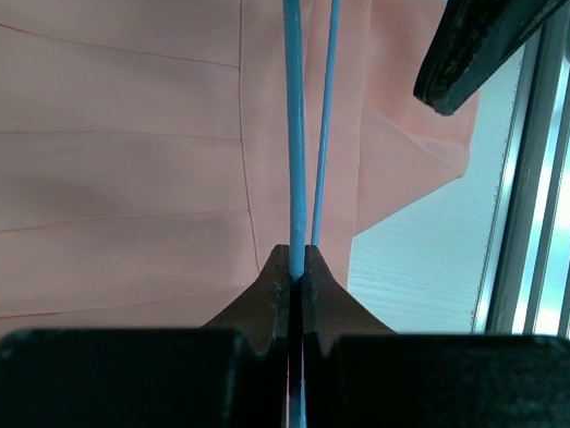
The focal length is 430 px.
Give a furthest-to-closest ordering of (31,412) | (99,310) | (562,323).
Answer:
(562,323) > (99,310) > (31,412)

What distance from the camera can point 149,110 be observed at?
0.23 meters

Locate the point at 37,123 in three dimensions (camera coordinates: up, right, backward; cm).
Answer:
(4.5, -12.1, -21.2)

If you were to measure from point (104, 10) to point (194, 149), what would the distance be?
88 millimetres

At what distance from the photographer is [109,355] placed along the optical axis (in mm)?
34

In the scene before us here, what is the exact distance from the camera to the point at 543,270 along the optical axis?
0.997 ft

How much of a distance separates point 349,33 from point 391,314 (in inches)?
7.09

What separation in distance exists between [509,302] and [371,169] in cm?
14.1

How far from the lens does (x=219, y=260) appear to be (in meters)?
0.24

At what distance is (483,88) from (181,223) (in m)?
0.23

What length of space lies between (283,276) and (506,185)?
0.25 m

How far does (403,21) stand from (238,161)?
0.489ft

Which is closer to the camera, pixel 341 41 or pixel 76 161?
pixel 76 161

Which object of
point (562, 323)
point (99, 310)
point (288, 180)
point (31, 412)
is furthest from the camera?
point (562, 323)

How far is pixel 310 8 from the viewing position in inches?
10.19

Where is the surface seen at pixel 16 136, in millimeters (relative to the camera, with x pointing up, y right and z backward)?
(37, -129, -208)

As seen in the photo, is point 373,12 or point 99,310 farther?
point 373,12

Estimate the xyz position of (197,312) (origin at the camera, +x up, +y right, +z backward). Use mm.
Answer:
(-52, -47, -232)

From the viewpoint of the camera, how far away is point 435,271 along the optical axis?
283mm

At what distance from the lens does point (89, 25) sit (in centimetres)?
22.5

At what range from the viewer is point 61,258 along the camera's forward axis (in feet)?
0.69

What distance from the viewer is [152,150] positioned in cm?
22.8
